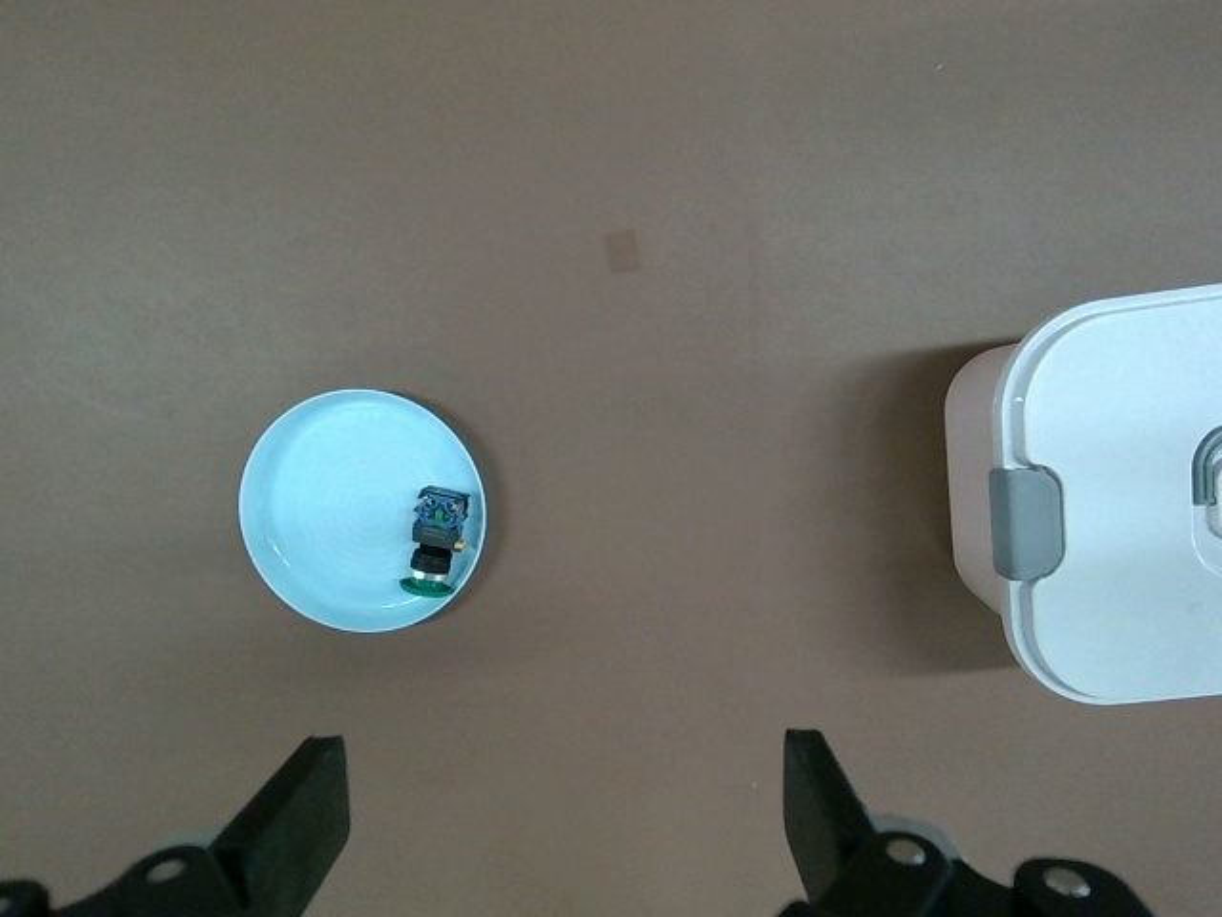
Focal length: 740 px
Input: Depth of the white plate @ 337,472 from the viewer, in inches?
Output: 22.1 inches
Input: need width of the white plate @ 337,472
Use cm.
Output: 18.2 centimeters
